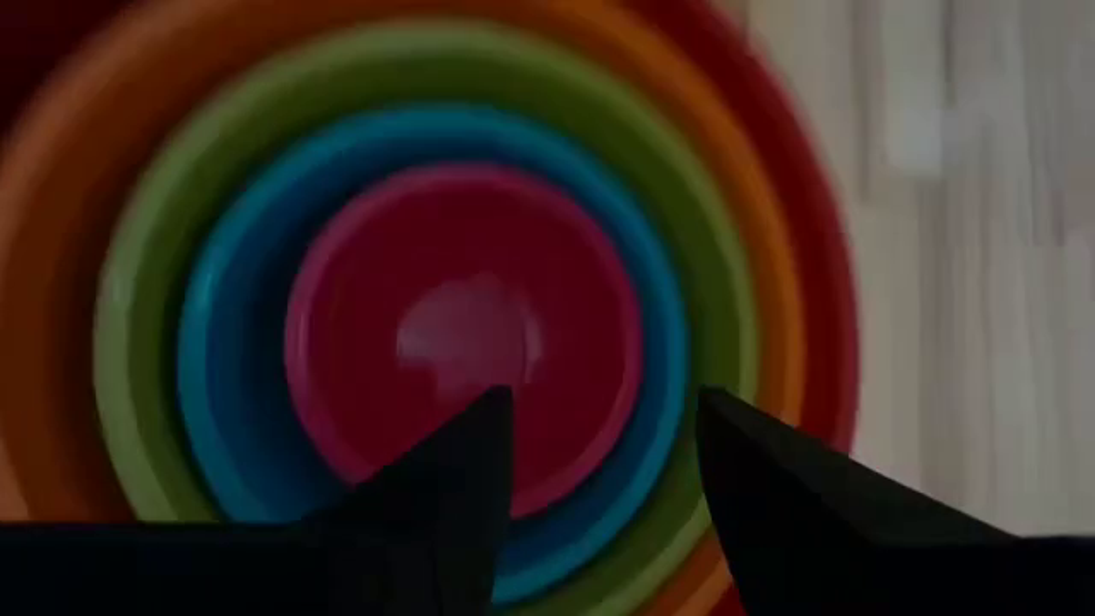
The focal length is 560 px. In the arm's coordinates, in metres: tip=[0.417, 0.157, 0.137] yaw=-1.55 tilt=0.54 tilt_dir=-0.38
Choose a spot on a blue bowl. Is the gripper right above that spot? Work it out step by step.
Blue bowl: at (271, 479)
Going straight down, the gripper lands at: (499, 394)
Gap right in the picture ≈ -0.080 m
Gap up in the picture ≈ -0.025 m
Picture right, in the arm's axes = (cos(yaw), sin(yaw)) = (cos(-1.55), sin(-1.55)) = (0.021, -1.000)
Picture up, in the arm's axes = (-sin(yaw), cos(yaw)) = (1.000, 0.021)
Move = gap right · picture right + gap up · picture up = -0.080 · (0.021, -1.000) + (-0.025) · (1.000, 0.021) = (-0.027, 0.079) m
New position = tip + move = (0.417, 0.157) + (-0.027, 0.079) = (0.390, 0.236) m
Length of the move = √((-0.027)² + 0.079²) = 0.083 m
Lined up (within 0.02 m)? 0.083 ≥ 0.02, so no
